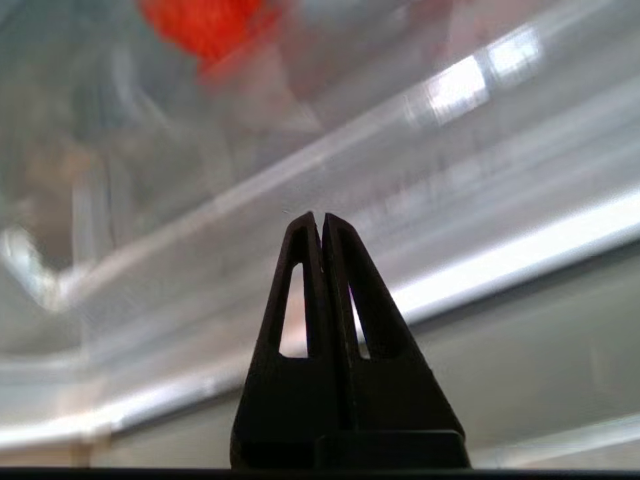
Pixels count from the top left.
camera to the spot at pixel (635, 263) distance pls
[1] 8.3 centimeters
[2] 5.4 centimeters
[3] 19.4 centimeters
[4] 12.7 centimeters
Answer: 3
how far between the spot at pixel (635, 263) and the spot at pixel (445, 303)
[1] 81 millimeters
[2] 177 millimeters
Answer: 1
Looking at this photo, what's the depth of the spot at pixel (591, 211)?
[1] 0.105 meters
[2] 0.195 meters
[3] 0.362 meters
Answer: 2
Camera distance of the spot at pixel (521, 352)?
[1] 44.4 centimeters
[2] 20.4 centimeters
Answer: 2
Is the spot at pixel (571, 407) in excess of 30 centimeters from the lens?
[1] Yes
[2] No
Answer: 2
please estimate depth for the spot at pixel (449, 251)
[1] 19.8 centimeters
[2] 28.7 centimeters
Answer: 1
